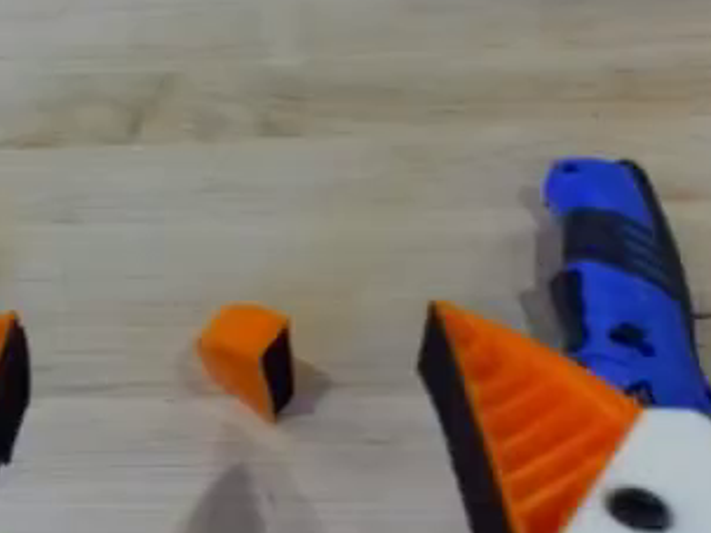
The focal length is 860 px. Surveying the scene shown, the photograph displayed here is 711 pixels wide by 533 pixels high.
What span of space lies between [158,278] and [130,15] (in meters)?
0.17

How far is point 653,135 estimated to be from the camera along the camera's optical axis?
1.481 feet

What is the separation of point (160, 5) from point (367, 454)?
0.28m

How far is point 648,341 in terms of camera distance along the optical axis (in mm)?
365

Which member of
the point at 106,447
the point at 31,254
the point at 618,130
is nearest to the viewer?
the point at 106,447

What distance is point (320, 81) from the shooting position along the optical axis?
46.0 centimetres

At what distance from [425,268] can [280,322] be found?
12.2 cm

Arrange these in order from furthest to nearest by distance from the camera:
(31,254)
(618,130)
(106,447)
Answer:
(618,130), (31,254), (106,447)

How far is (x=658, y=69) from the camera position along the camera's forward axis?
46.8 cm

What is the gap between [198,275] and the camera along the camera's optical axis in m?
0.41

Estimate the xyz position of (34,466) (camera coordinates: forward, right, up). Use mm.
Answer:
(369, -144, -90)

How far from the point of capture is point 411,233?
0.42m

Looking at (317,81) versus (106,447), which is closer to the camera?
(106,447)

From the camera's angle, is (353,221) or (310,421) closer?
(310,421)

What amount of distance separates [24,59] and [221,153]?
132 mm

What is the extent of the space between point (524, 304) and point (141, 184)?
195 millimetres

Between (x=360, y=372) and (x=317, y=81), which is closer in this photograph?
(x=360, y=372)

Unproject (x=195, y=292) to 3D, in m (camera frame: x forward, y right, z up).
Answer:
(0.407, -0.077, -0.012)

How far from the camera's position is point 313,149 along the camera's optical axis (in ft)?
1.45

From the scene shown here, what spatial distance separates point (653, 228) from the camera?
390 mm

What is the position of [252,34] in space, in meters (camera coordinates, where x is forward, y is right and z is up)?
(0.472, -0.057, 0.129)

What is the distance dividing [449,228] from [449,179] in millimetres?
27

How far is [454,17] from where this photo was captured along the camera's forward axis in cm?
47.9
